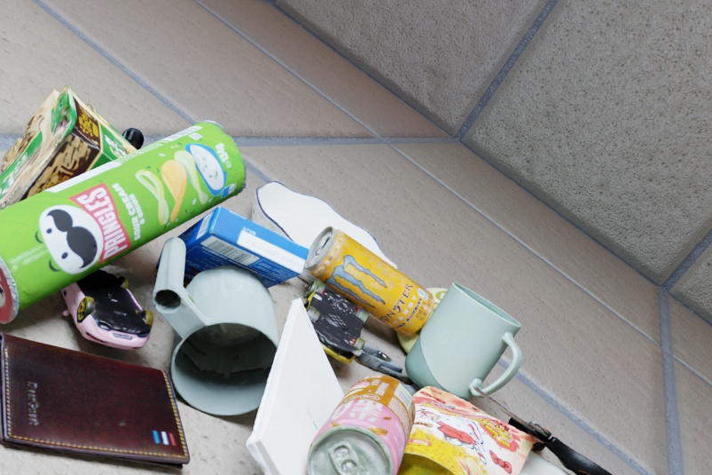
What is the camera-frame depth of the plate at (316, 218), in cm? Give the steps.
Edges: (252, 206), (394, 263)
Real span parallel to the image plane ~ 19.0 cm
Apparent span = sqrt((394 - 252)**2 + (263 - 206)**2) = 153 px
Focal length ~ 810 px
Distance = focal length * real span / apparent span = 810 * 19.0 / 153 = 100.6 cm
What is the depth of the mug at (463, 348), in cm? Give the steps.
Edges: (478, 294), (420, 387)
Real span parallel to the image plane ~ 11.3 cm
Apparent span = sqrt((478 - 420)**2 + (387 - 294)**2) = 110 px
Distance = focal length * real span / apparent span = 810 * 11.3 / 110 = 83.2 cm
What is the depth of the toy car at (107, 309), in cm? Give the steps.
Edges: (82, 278), (138, 349)
Real span parallel to the image plane ~ 6.9 cm
Apparent span = sqrt((138 - 82)**2 + (349 - 278)**2) = 90 px
Distance = focal length * real span / apparent span = 810 * 6.9 / 90 = 62.1 cm
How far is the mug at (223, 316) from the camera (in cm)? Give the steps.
Edges: (178, 237), (221, 416)
Real span parallel to the image plane ~ 14.4 cm
Apparent span = sqrt((221 - 178)**2 + (416 - 237)**2) = 184 px
Distance = focal length * real span / apparent span = 810 * 14.4 / 184 = 63.4 cm
